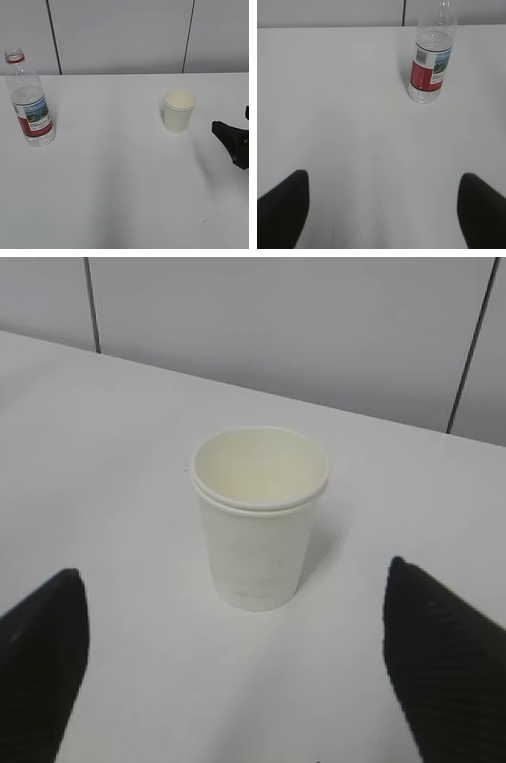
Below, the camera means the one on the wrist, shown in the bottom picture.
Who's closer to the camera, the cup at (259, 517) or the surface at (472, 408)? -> cup at (259, 517)
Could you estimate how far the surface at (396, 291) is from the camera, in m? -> 0.440
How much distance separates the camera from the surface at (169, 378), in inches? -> 21.0
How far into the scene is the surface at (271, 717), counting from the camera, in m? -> 0.237
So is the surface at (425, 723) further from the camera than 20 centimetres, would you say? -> no
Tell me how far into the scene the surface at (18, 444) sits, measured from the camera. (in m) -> 0.428
